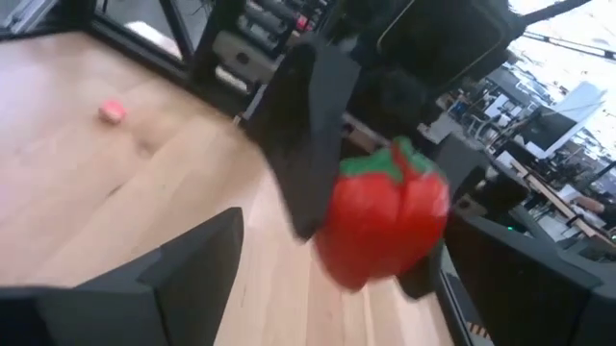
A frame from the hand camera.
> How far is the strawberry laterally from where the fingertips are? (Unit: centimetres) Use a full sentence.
Relative to the jaws, the side-to-side position of the strawberry is 1.4 centimetres right.
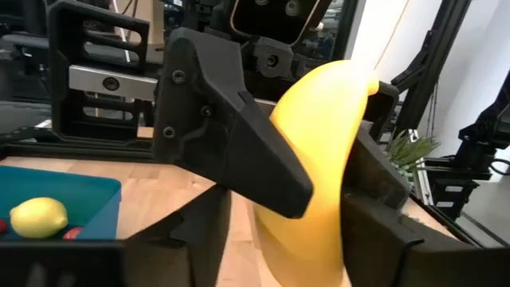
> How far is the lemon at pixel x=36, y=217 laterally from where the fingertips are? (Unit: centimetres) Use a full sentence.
Relative to the jaws, the side-to-side position of the lemon at pixel x=36, y=217 is 23.5 centimetres left.
